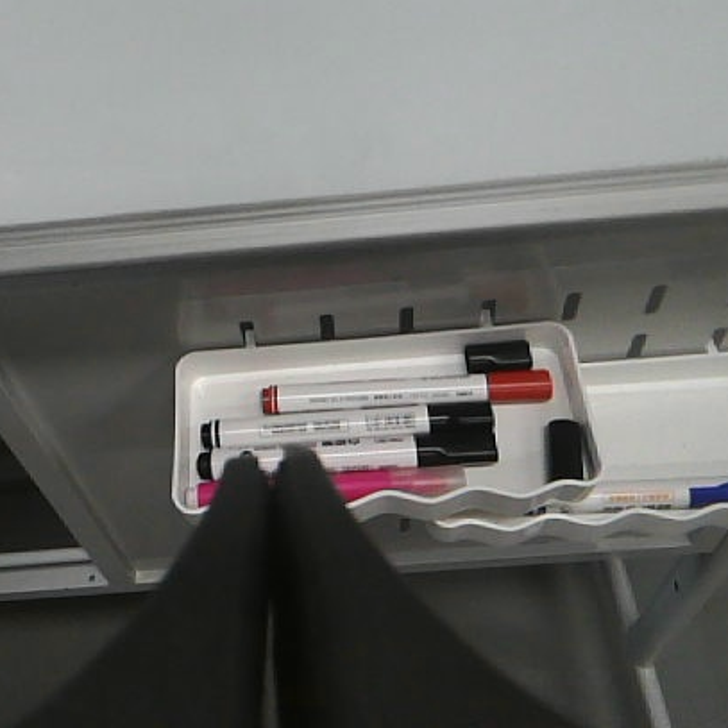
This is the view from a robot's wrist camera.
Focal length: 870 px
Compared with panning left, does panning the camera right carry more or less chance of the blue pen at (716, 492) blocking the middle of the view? more
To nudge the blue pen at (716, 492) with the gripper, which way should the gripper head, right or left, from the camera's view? right
